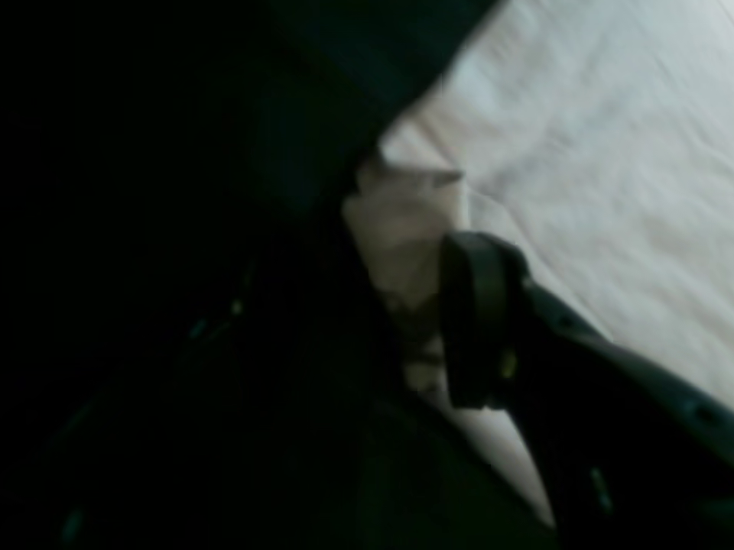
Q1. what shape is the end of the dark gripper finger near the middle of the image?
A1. It's a blunt, roughly rectangular block with rounded corners.

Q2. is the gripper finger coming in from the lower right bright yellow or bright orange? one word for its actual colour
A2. Black

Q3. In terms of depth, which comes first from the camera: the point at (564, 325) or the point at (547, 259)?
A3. The point at (564, 325)

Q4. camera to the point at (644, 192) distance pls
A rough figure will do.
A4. About 0.19 meters

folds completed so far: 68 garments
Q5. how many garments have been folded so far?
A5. 68 garments

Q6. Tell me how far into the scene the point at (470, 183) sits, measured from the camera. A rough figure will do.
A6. About 0.15 meters

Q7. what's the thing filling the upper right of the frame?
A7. It looks like a piece of pale, wrinkled fabric.

